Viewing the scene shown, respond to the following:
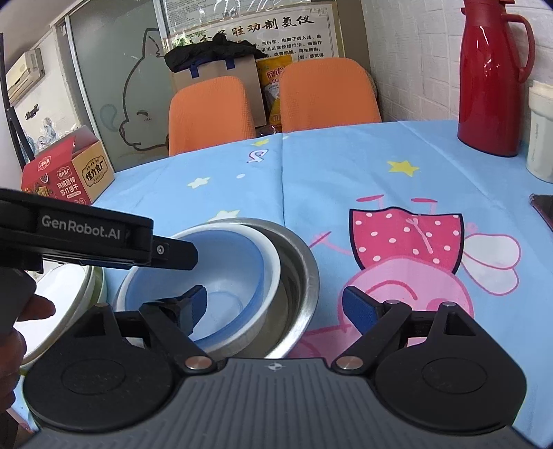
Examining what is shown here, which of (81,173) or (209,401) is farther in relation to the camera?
(81,173)

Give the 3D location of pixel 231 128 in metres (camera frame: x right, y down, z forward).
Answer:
(-0.162, -0.349, 0.876)

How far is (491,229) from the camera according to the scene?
0.193 metres

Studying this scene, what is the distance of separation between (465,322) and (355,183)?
25.7cm

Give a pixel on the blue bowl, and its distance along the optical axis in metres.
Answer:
[221, 277], 0.180 metres

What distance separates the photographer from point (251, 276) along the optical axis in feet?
0.541

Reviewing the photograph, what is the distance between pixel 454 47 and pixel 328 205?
0.605m

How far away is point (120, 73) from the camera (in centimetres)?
118.8

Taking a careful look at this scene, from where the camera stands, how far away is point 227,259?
174 millimetres

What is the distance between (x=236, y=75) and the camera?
105.0 cm

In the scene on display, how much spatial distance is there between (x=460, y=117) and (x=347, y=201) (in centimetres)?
32.9

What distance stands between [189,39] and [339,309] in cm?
148.8

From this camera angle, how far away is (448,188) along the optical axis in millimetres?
262

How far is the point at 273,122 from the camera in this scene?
3.917 feet

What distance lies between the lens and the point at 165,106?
4.389 ft

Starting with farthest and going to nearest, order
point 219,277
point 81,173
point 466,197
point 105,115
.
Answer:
1. point 105,115
2. point 81,173
3. point 466,197
4. point 219,277

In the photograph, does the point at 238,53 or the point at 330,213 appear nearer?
the point at 330,213

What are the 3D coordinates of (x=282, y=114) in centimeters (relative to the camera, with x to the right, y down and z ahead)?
(2.3, -40.3, 87.7)

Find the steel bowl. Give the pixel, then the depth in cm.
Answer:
[304,277], 13.1 cm

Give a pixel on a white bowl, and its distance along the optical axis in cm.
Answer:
[269, 261], 13.6 cm
